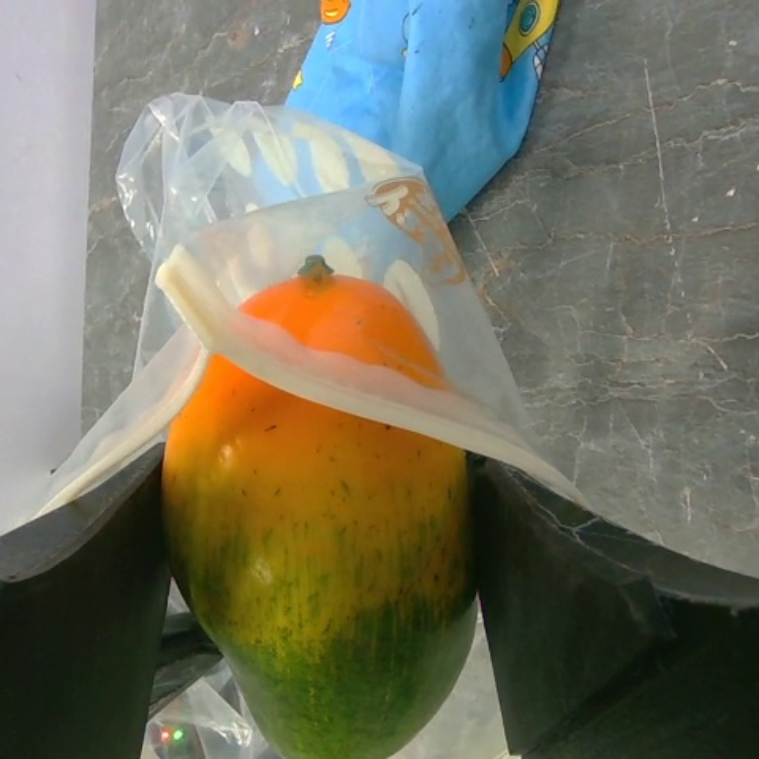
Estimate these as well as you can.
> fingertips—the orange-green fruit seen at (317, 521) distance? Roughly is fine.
About 5 centimetres
